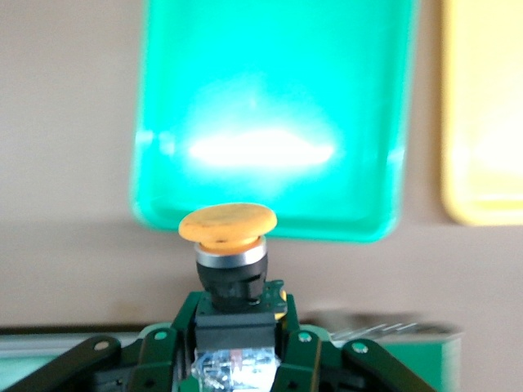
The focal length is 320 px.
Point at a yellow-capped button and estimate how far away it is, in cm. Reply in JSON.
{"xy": [225, 229], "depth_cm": 12.7}
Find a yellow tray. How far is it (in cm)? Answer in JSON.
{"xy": [482, 187], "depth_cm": 34.0}
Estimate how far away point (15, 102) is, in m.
0.30
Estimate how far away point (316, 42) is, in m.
0.32
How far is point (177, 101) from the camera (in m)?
0.31
